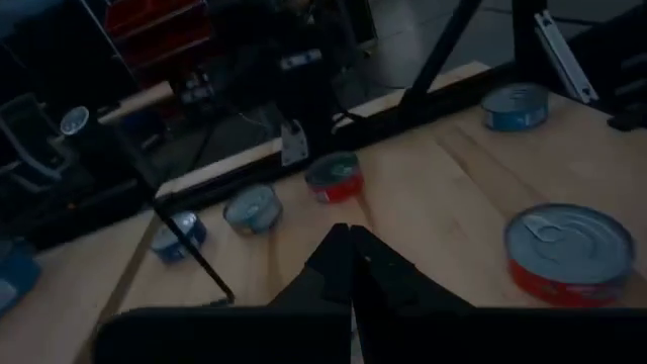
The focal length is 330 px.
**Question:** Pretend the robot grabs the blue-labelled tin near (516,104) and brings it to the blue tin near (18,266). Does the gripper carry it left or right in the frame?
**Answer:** left

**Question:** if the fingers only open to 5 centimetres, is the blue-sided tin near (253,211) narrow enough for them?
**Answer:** no

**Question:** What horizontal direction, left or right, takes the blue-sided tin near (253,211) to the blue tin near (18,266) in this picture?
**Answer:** left

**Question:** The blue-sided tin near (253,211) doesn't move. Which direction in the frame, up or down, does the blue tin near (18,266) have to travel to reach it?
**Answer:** up

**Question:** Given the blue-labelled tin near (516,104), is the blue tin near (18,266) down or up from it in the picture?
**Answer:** down

